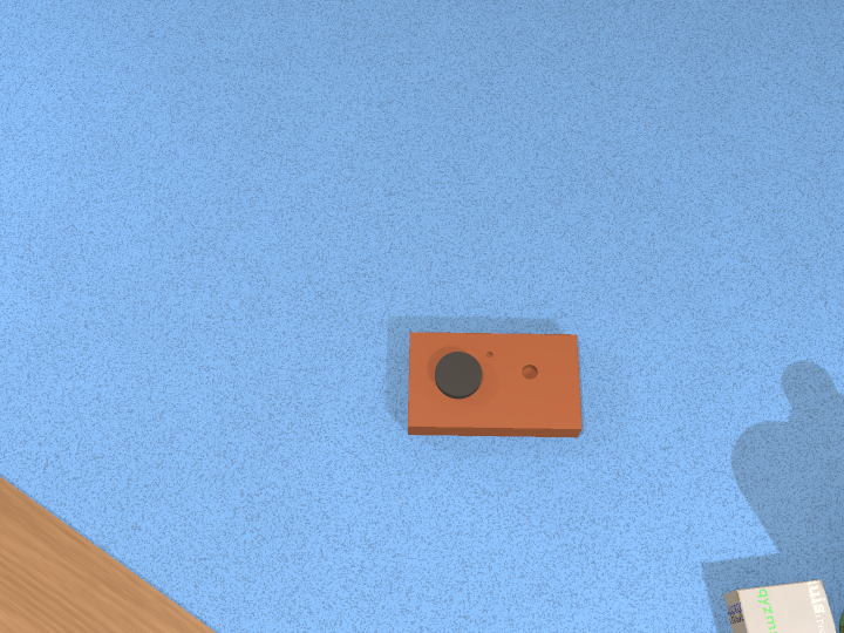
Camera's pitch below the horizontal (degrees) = 67
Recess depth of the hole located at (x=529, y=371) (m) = 0.006
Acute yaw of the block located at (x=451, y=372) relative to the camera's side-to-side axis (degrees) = 1
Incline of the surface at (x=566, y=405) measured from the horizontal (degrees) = 0
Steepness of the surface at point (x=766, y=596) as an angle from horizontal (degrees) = 0
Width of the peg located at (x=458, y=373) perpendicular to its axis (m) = 0.032
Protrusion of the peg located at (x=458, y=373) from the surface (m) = 0.007
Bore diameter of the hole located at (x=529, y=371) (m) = 0.011
